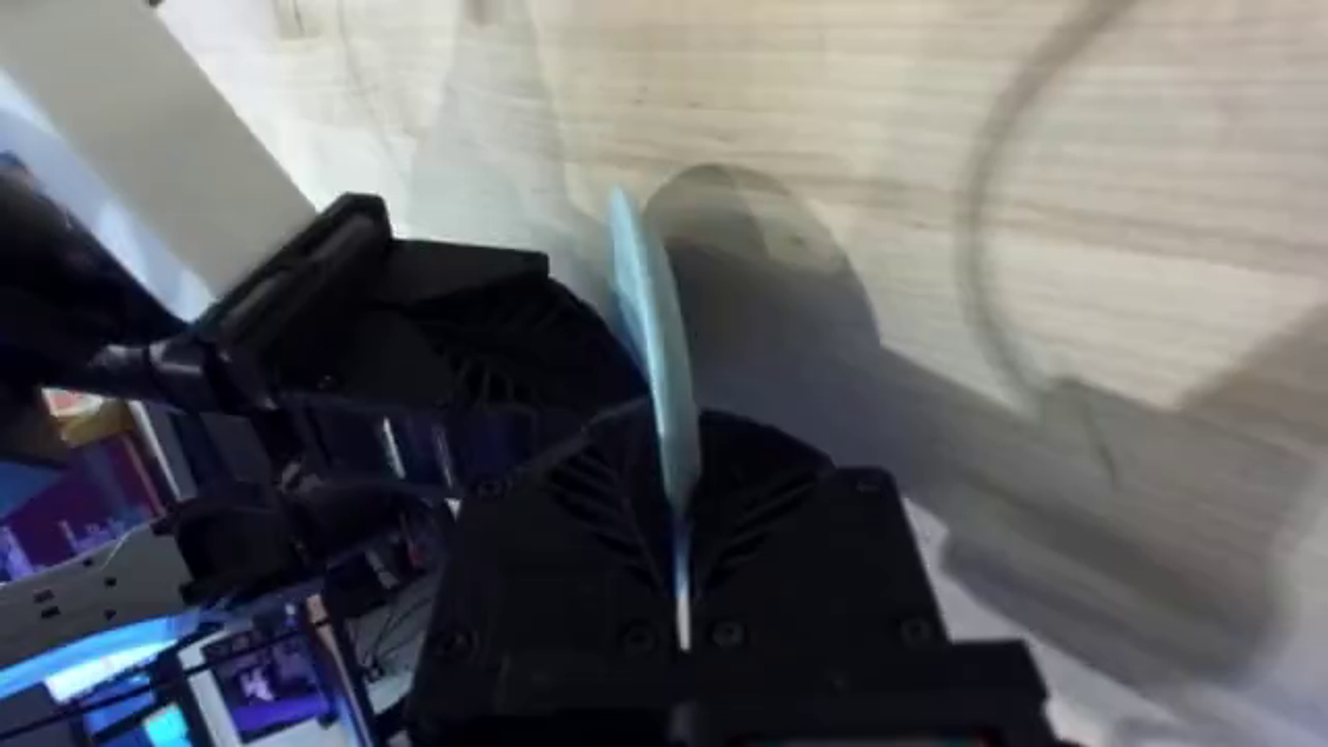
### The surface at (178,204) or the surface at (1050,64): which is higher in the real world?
The surface at (178,204).

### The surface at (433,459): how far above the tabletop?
0.083 m.

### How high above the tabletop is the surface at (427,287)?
0.055 m.

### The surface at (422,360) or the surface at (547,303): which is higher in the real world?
The surface at (422,360).

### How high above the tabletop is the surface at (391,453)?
0.091 m.

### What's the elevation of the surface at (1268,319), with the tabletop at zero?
0.000 m.

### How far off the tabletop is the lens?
0.146 m.

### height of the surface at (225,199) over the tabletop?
0.100 m.

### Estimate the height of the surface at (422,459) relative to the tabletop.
0.085 m.

